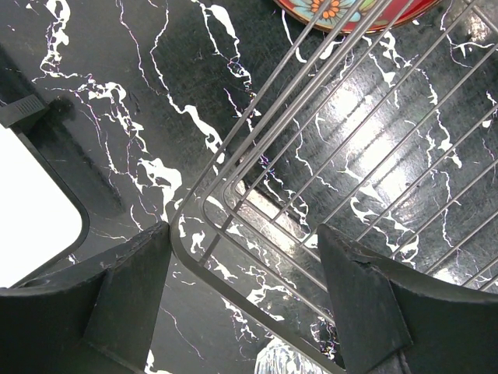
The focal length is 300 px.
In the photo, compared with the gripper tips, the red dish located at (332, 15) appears higher.
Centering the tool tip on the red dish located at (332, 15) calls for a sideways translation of 56 millimeters to the right.
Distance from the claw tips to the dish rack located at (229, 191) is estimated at 108 millimeters.
